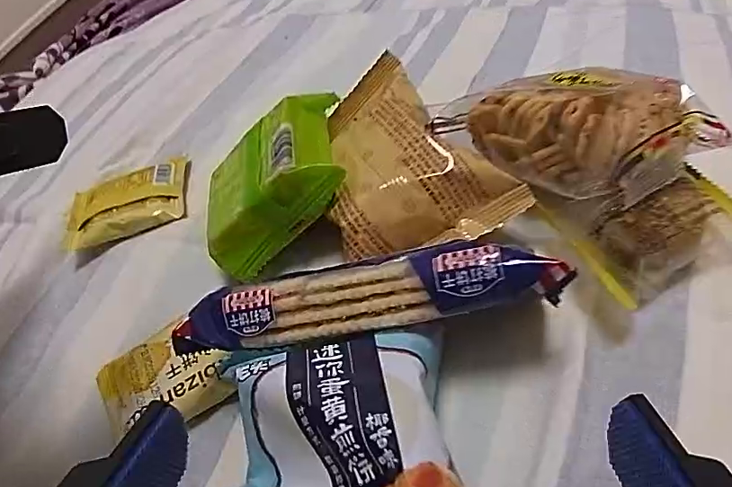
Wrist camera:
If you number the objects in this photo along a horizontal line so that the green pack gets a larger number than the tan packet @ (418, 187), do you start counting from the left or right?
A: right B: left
A
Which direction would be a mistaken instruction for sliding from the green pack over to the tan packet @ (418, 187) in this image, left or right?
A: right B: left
B
